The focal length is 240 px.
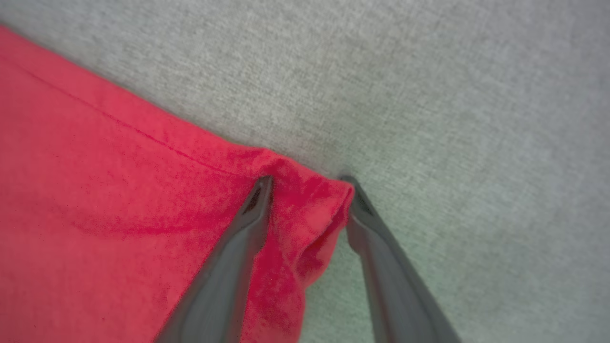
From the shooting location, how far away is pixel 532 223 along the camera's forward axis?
0.10m

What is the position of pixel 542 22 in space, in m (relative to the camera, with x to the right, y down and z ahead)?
(0.099, -0.060, 0.089)

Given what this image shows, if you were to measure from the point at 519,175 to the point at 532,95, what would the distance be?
0.110ft

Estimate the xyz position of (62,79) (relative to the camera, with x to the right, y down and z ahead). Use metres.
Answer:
(-0.088, -0.032, 0.081)

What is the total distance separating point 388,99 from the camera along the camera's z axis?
90 millimetres

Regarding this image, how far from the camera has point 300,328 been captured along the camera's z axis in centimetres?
10.5

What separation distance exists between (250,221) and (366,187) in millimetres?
48

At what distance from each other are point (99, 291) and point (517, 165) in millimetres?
190

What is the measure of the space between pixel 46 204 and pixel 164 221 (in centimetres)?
4.9

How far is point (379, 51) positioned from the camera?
0.09 meters

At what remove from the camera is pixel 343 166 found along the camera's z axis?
0.09 metres

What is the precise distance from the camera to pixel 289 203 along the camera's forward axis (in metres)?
0.10

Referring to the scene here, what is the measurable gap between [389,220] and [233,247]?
6.4cm

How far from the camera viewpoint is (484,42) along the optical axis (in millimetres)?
89

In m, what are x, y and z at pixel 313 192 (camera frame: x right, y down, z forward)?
(0.004, 0.010, 0.093)

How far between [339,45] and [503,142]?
0.261 ft

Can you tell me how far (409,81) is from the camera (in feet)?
0.29

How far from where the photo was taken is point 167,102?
0.283 ft
